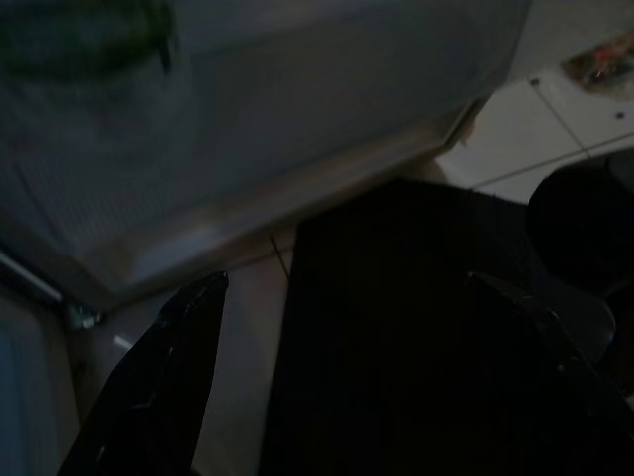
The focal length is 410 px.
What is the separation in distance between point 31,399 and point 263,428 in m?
0.230

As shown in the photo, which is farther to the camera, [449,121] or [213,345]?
[449,121]

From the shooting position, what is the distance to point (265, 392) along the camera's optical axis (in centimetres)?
48.0

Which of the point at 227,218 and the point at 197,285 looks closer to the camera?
the point at 197,285

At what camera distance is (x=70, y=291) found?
39.1 cm

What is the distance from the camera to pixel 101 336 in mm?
486

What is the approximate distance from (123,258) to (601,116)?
2.958 feet

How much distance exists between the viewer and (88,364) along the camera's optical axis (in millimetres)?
470

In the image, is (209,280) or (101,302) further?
(101,302)

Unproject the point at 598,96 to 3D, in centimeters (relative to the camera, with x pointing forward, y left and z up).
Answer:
(83.2, -57.1, 28.5)

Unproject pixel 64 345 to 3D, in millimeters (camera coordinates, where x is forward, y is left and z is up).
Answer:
(452, 286, -123)

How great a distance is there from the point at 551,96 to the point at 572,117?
2.38 inches

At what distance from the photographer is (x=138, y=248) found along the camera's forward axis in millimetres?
463

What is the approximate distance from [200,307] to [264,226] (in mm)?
448

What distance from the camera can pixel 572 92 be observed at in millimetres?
827

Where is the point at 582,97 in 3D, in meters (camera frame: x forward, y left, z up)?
(0.826, -0.535, 0.281)

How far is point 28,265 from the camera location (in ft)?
1.067

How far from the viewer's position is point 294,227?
594mm

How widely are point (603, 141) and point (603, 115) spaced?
0.068 metres

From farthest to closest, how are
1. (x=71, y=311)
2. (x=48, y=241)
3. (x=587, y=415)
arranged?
(x=71, y=311) > (x=48, y=241) > (x=587, y=415)

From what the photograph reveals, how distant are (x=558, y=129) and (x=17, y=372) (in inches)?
35.43

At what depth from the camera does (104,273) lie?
0.410 m

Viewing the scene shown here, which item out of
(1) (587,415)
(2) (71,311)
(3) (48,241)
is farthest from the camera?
(2) (71,311)
